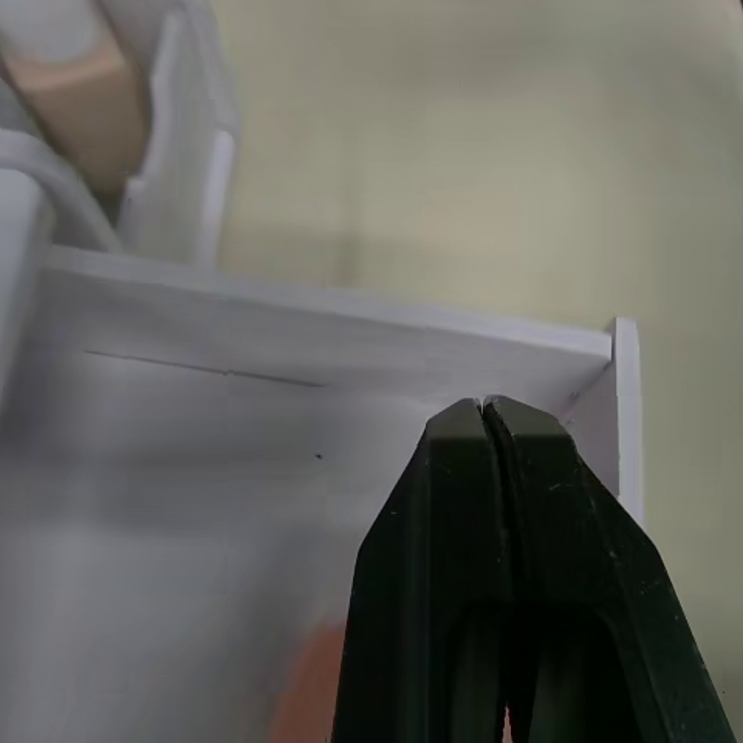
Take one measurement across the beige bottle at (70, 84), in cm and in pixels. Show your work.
Real size: about 3.1 cm
Endpoints: (32, 109), (122, 52)
Size in the image = sqrt((122 - 32)^2 + (109 - 52)^2) = 107 px
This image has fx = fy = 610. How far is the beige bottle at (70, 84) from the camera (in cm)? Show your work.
Depth = focal length * real size / size in the image = 610 * 3.1 / 107 = 17.7 cm
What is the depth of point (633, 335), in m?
0.123
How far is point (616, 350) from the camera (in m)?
0.121
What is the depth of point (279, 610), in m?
0.130
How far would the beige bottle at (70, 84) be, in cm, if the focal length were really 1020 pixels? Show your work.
Depth = focal length * real size / size in the image = 1020 * 3.1 / 107 = 29.6 cm
